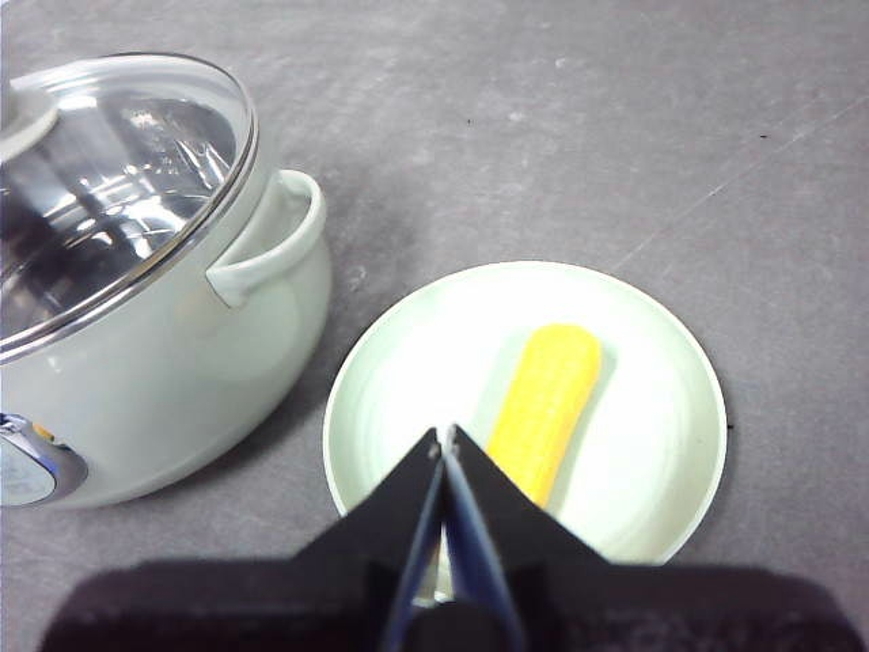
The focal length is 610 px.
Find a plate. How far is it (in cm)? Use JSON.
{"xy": [408, 367], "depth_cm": 35.8}
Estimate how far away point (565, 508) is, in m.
0.296
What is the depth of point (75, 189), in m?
0.400
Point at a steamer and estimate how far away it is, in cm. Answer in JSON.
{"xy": [150, 299], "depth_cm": 25.2}
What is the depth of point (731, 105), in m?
0.471
